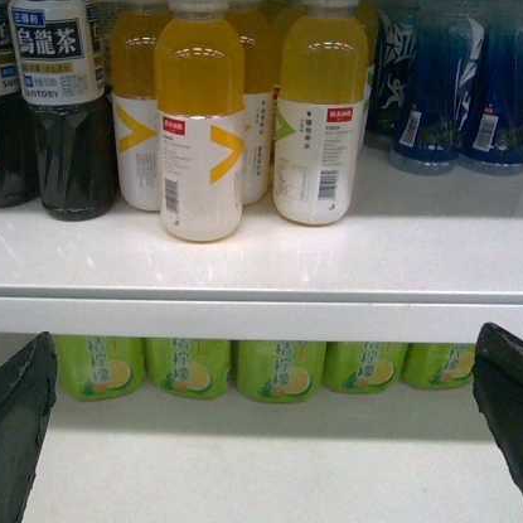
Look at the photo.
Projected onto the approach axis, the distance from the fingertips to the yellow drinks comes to 25.9 cm.
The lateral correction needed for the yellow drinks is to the left.
